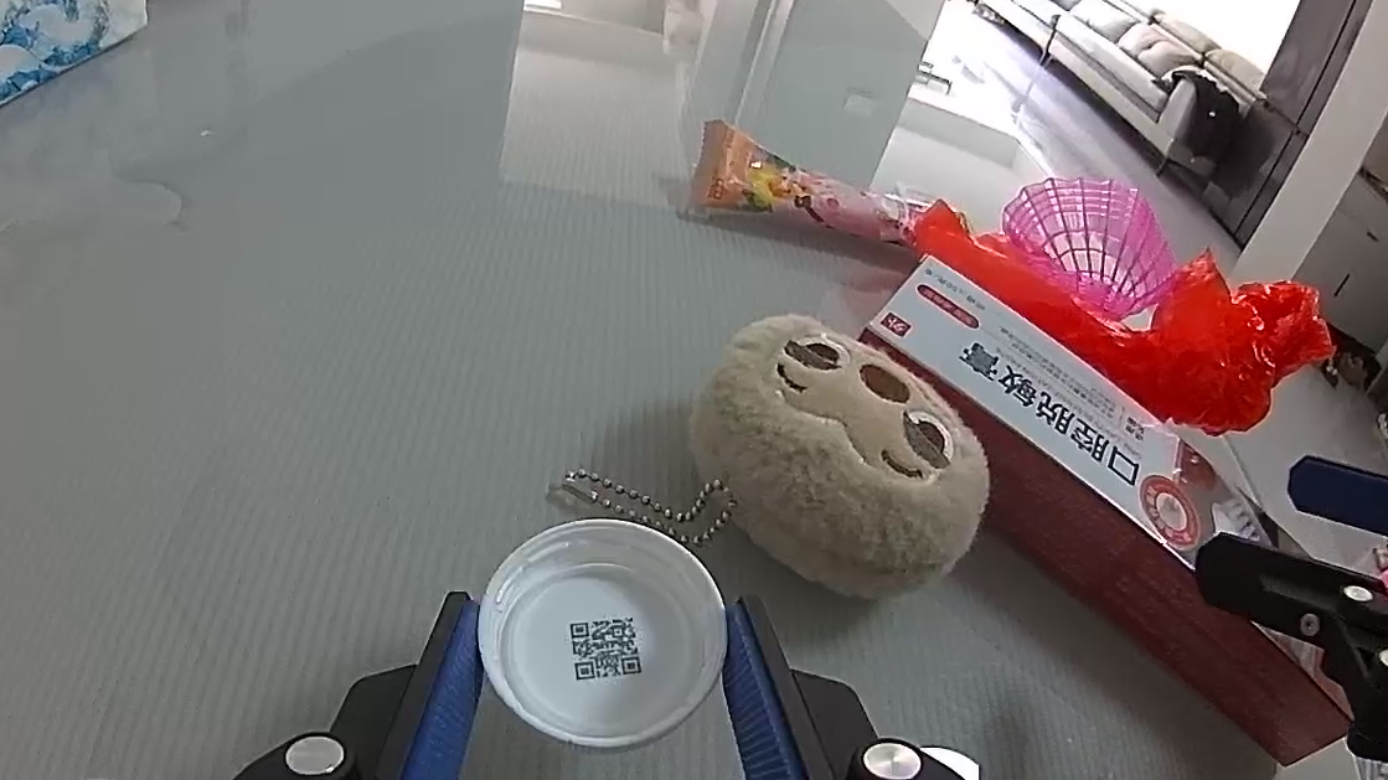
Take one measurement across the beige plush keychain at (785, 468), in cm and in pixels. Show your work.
Real span ≈ 5.3 cm
Endpoints: (755, 542), (840, 336)
Span in pixels = sqrt((840 - 755)^2 + (542 - 336)^2) = 223 px
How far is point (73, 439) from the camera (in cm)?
16.7
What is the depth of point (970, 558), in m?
0.196
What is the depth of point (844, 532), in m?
0.155
